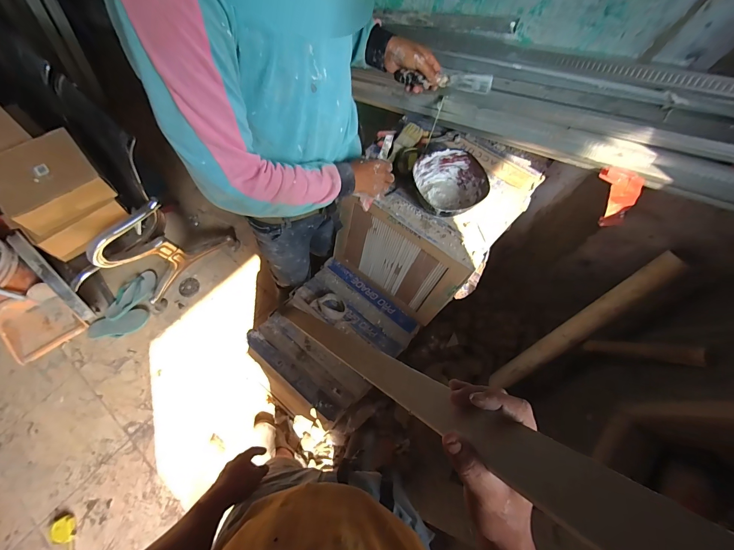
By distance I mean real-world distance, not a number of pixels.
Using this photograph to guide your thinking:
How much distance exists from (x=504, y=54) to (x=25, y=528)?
229.7cm

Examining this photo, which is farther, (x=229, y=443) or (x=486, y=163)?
(x=229, y=443)

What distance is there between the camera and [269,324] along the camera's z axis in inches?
43.99

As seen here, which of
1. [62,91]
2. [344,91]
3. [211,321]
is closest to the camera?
[344,91]

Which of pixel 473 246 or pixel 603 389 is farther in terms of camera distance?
pixel 603 389

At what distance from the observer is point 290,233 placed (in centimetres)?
81.1

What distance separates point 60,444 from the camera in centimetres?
133.9

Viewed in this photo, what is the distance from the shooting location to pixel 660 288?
2.990 ft

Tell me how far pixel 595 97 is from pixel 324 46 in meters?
0.62

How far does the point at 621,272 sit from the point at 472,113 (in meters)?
0.78

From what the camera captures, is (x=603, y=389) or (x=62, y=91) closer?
(x=603, y=389)

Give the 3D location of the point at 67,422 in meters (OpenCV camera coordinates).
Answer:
(-1.276, 0.629, 1.357)

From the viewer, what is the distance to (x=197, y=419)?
1393mm

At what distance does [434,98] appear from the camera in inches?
33.21

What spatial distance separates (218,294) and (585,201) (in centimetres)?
156.6

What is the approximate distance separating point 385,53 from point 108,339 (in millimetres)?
1666

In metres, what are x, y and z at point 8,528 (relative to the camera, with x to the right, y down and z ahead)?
(-1.398, 0.989, 1.242)

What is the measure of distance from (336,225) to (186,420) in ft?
3.82

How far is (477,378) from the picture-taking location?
1.40 meters

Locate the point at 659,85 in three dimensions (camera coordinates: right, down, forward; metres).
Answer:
(0.589, -0.381, 0.641)

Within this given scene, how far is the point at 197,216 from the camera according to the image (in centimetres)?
176.1

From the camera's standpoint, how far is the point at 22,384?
143.4 cm

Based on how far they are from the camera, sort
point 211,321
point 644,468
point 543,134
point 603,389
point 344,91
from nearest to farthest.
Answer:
point 344,91
point 543,134
point 644,468
point 603,389
point 211,321
